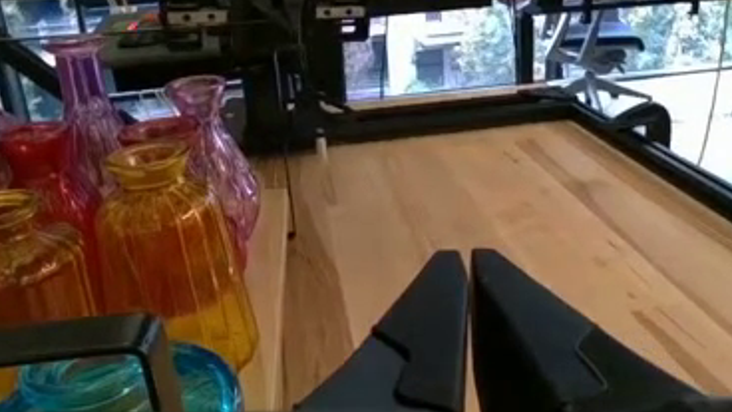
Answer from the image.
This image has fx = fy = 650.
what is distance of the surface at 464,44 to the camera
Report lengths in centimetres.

325.0 cm.

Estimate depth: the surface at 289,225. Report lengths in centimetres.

57.1 cm.

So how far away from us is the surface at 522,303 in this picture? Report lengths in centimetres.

8.1 cm.

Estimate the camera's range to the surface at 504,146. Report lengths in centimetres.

71.6 cm.

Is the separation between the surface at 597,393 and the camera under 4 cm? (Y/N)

N.

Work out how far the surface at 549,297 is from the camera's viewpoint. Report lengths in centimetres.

8.4 cm.

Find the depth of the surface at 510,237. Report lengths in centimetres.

52.0 cm.

